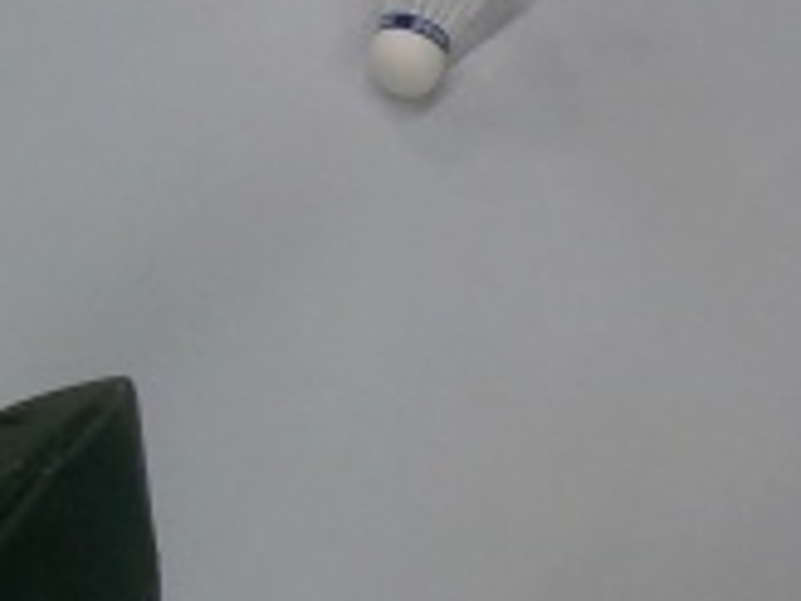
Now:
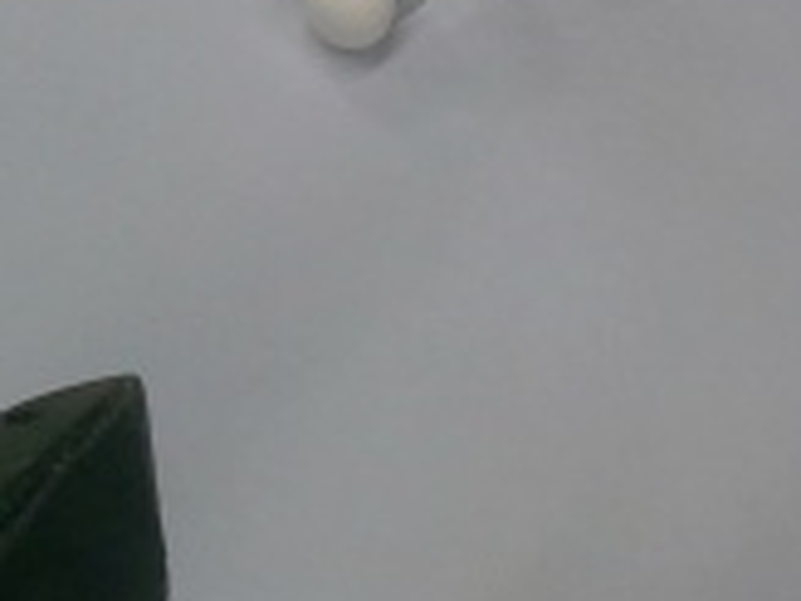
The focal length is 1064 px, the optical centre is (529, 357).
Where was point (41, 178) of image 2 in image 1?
[151, 202]
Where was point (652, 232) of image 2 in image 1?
[655, 260]
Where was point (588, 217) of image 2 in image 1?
[602, 246]
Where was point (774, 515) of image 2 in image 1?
[749, 501]
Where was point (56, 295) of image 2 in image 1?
[166, 301]
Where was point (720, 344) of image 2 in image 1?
[709, 357]
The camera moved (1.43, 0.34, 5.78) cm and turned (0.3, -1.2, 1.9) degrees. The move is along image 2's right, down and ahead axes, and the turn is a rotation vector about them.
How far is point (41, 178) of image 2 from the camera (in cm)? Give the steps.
Same point in image 1: (151, 202)
Lens distortion: small
Without the rotation = (151, 202) rotated by (-0.3, 1.2, -1.9) degrees = (171, 221)
Shift in x = 171 - 41 = 130 px
Pixels from centre = 171 - 529 = -358 px
Depth = (focal length · move right - pixels from centre · move ahead) / shift = (1064 · 1.43 - (-358) · 5.78) / 130 = (1521.52 - (-2069.24)) / 130 = 3590.76 / 130 = 27.6 cm
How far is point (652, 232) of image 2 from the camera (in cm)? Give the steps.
Same point in image 1: (655, 260)
Lens distortion: small
Without the rotation = (655, 260) rotated by (-0.3, 1.2, -1.9) degrees = (674, 261)
Shift in y = 261 - 232 = 29 px
Pixels from centre = 261 - 357 = -96 px
Depth = (focal length · move down - pixels from centre · move ahead) / shift = (1064 · 0.34 - (-96) · 5.78) / 29 = (361.76 - (-554.88)) / 29 = 916.64 / 29 = 31.6 cm
